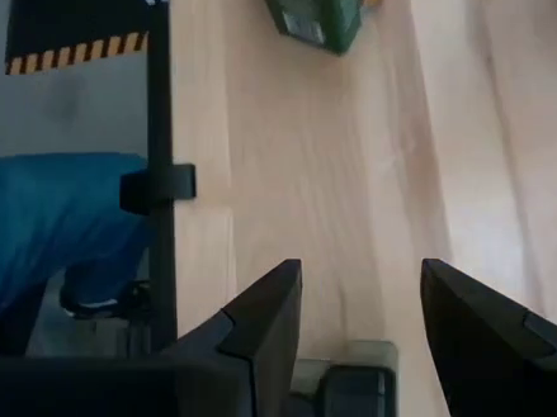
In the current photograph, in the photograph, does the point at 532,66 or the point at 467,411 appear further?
the point at 532,66

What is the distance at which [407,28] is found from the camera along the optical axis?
27.7 cm

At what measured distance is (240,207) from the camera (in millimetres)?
289

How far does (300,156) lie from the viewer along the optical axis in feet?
0.928

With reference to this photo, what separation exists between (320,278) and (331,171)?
0.071m

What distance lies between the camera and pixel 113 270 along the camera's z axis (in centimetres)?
79.8

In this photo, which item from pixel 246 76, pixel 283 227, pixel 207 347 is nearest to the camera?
pixel 207 347

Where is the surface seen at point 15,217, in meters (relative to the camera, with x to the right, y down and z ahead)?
(-0.343, 0.011, 0.580)

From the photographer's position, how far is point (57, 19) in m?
1.546

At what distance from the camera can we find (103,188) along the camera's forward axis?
24.31 inches

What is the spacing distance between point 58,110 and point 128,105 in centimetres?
26.9

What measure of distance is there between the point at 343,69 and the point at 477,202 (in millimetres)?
129

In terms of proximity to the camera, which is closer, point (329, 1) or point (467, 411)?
point (467, 411)

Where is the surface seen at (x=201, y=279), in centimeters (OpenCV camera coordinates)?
(-5.1, 4.8, 28.8)

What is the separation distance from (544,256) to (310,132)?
6.58 inches

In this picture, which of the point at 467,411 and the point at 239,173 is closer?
the point at 467,411

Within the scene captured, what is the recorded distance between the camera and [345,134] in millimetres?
276

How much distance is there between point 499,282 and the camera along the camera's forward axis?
23.3 cm

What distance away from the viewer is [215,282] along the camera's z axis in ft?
0.933

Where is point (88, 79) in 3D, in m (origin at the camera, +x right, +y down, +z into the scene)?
(-0.640, -0.440, 1.461)

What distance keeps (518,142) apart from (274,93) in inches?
6.58

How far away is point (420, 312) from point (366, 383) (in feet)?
0.284

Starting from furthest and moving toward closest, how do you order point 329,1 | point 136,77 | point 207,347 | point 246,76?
point 136,77 → point 246,76 → point 329,1 → point 207,347
